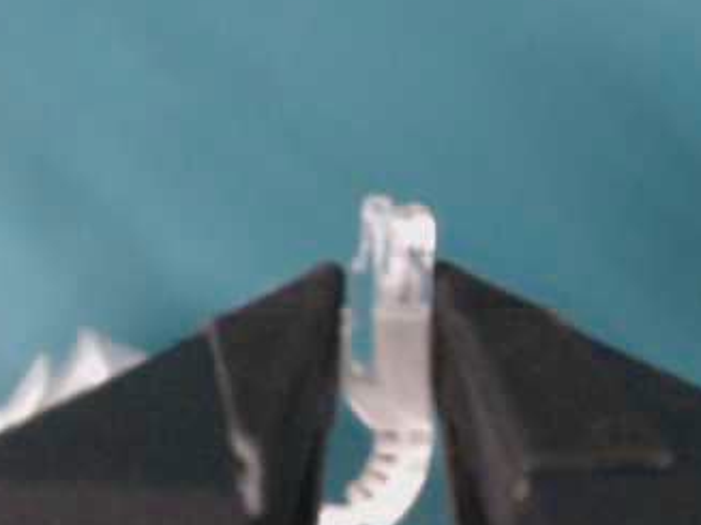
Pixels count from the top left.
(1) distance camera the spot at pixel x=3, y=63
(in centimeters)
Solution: Approximately 26.8 centimeters.
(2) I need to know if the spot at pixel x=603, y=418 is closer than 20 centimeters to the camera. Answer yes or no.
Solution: Yes.
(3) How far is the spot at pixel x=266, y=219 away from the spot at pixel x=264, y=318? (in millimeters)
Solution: Approximately 148 millimeters.
